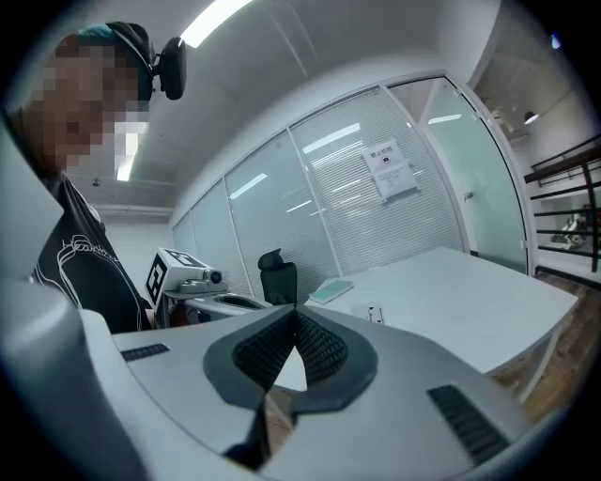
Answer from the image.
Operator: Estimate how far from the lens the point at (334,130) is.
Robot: 117.1 cm
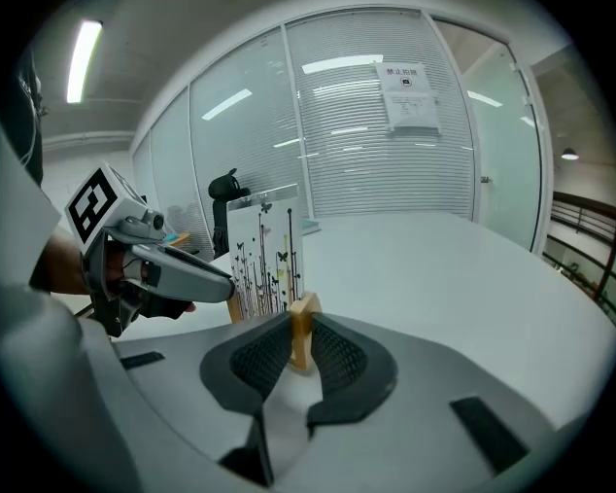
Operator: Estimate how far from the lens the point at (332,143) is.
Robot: 77.0 cm
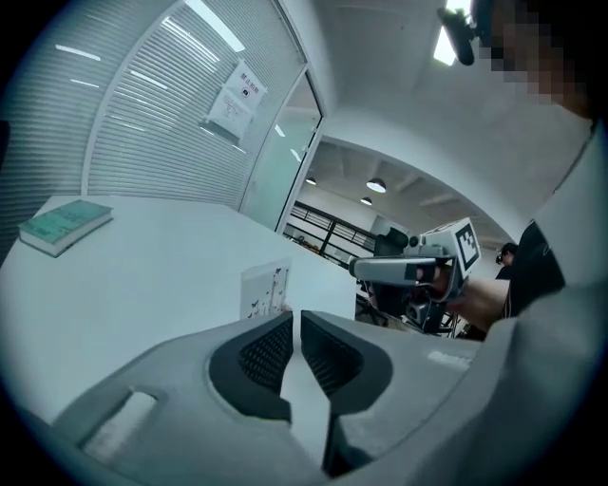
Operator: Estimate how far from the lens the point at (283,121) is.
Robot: 122.2 cm
